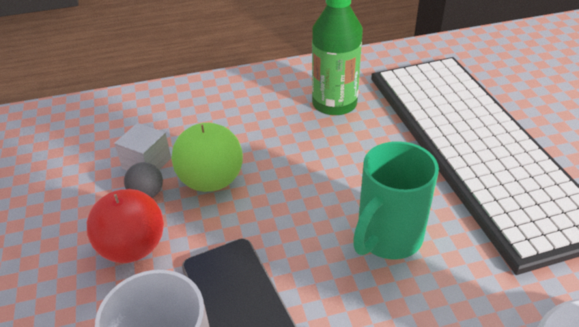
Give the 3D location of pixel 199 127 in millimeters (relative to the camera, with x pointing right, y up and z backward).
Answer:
(-99, 40, -620)

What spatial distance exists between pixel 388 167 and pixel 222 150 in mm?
176

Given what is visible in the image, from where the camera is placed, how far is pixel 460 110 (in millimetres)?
722

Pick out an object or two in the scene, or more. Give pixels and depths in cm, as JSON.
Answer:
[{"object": "ball", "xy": [144, 178], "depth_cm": 61.2}, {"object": "mug", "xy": [392, 206], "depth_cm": 51.7}, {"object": "block", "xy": [143, 147], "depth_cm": 64.3}, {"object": "keyboard", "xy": [488, 162], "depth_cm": 64.7}]

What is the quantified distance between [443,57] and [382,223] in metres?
0.400

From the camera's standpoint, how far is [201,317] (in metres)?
0.398

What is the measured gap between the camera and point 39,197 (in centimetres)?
64.8

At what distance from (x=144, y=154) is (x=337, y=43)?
262 mm

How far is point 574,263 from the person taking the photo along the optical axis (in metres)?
0.561

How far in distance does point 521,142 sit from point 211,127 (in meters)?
0.368

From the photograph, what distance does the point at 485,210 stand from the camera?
0.596 metres

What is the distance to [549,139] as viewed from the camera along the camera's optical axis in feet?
2.294

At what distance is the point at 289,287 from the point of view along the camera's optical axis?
54.8 cm

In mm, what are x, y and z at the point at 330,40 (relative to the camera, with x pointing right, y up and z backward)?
(49, 148, -670)

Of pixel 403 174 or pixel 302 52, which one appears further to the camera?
pixel 302 52

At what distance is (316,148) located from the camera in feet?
2.288

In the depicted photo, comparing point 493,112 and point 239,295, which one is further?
point 493,112
